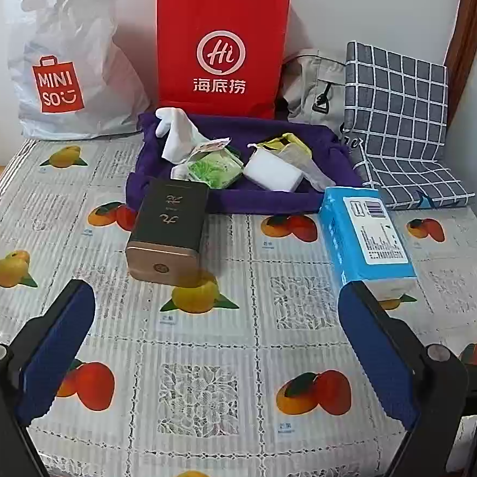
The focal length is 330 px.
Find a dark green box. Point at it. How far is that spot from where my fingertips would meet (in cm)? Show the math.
Where the fingertips would meet: pixel (216, 279), depth ≈ 13.1 cm
Dark green box: pixel (167, 228), depth ≈ 36.7 cm
Forward = object depth − fingertip depth = 36.7 − 13.1 = 23.6 cm
Right of the fingertips ≈ -5.4 cm
Down from the fingertips ≈ 0.5 cm
Straight-line distance = √(forward² + right² + down²) = √(23.6² + (-5.4)² + 0.5²) = 24.2 cm
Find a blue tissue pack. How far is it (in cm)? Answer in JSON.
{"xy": [365, 240], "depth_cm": 37.8}
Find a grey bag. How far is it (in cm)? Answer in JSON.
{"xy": [311, 83], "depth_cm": 61.4}
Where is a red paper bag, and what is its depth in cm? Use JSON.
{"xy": [222, 49], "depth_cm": 54.9}
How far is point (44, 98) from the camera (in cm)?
50.6
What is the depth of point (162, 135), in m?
0.565
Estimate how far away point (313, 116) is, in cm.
63.0
